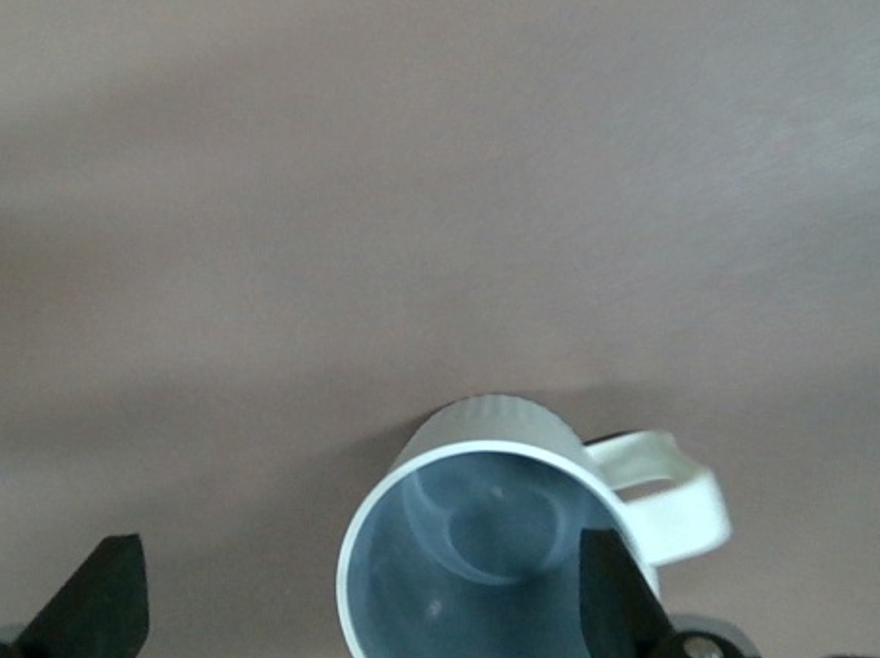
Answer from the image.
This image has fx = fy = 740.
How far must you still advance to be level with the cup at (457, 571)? Approximately 9.7 cm.
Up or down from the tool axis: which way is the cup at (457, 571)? Down.
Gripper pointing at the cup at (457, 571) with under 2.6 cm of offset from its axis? no
